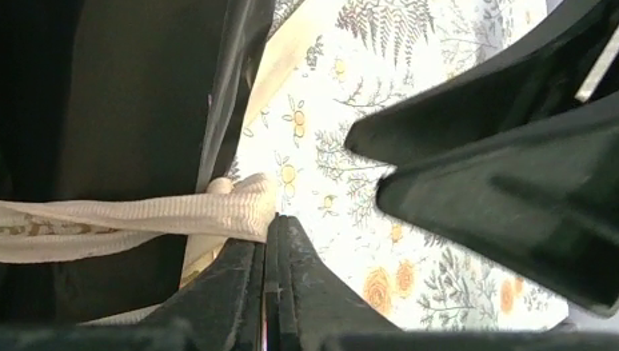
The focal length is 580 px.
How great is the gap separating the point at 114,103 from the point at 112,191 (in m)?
0.025

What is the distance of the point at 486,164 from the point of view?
0.556 feet

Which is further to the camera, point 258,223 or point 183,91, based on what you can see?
point 183,91

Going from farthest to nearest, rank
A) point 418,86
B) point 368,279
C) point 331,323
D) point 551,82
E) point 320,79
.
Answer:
point 418,86, point 368,279, point 320,79, point 551,82, point 331,323

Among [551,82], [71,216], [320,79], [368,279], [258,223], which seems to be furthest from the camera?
[368,279]

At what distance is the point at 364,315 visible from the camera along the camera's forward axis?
0.270 ft

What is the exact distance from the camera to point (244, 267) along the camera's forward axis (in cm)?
10.2

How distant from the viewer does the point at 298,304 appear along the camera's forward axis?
0.086 m

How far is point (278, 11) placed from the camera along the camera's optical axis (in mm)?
343

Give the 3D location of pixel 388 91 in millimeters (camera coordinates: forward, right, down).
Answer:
(443, 60, -65)

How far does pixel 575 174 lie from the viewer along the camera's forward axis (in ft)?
0.571

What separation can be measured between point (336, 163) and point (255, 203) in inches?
9.83

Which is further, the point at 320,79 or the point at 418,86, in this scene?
the point at 418,86

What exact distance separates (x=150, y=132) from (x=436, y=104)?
0.102 metres

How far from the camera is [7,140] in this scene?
177 mm

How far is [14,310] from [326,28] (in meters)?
0.266

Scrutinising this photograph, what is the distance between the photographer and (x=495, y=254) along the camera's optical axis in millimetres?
179

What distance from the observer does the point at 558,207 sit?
179mm

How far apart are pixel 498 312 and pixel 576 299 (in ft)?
1.445

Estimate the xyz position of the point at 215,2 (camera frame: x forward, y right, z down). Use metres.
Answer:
(0.158, -0.027, -0.049)

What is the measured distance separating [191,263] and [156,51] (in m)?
0.059

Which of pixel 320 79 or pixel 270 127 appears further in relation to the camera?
pixel 320 79

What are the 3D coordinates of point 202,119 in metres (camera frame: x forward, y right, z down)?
(0.164, -0.031, -0.016)
